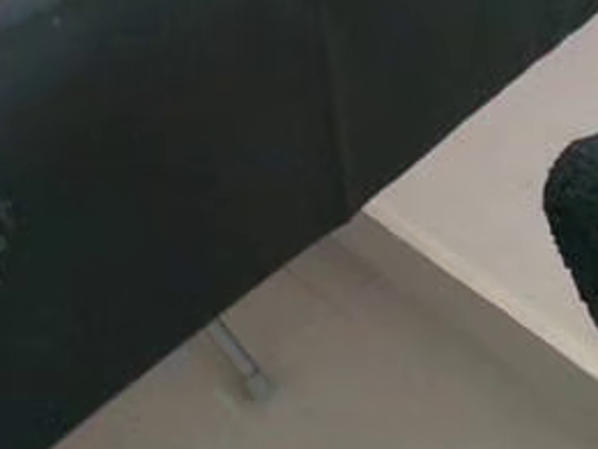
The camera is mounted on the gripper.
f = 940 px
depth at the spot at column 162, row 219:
0.283 metres.
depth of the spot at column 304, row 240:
0.341 metres.
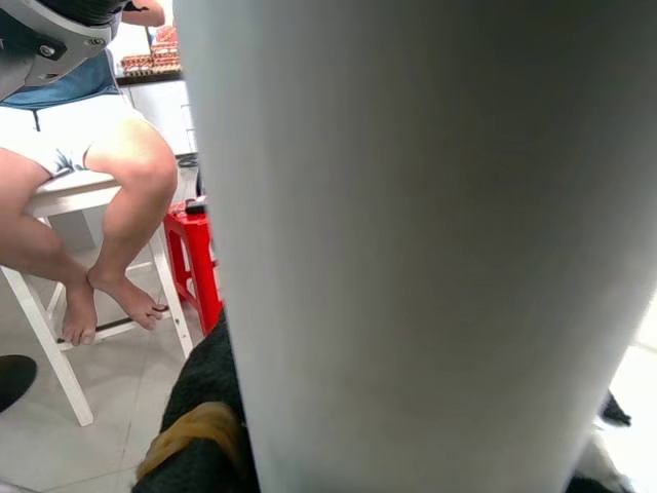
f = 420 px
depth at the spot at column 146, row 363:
1.132 metres.
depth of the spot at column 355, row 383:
0.059 metres.
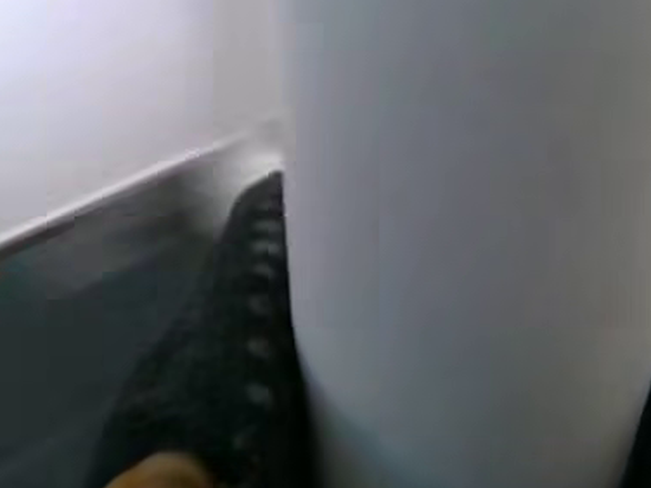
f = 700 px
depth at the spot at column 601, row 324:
0.052 metres.
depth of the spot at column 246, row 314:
0.063 metres.
